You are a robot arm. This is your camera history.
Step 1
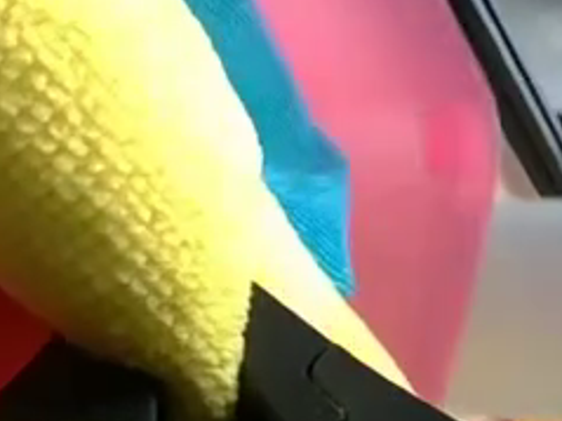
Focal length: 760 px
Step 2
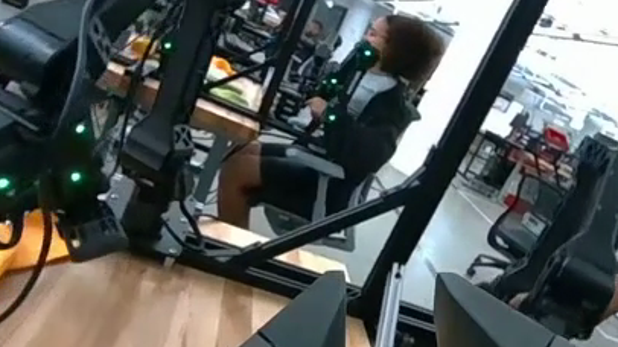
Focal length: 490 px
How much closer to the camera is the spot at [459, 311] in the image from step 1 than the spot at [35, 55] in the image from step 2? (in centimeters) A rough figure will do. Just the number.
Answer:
7
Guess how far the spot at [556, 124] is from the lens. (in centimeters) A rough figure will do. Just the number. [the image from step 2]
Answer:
474
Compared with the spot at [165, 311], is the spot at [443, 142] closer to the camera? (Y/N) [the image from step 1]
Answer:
N
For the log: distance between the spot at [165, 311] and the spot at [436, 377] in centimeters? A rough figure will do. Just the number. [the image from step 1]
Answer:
30
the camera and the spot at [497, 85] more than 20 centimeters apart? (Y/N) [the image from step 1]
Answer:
Y
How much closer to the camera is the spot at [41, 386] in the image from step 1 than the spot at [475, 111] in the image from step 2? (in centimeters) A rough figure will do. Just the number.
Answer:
61
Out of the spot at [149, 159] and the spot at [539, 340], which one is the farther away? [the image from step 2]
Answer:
spot at [149, 159]
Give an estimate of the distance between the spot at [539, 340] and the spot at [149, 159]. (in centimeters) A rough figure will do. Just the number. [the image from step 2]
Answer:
64
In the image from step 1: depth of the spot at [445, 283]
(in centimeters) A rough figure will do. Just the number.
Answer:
36
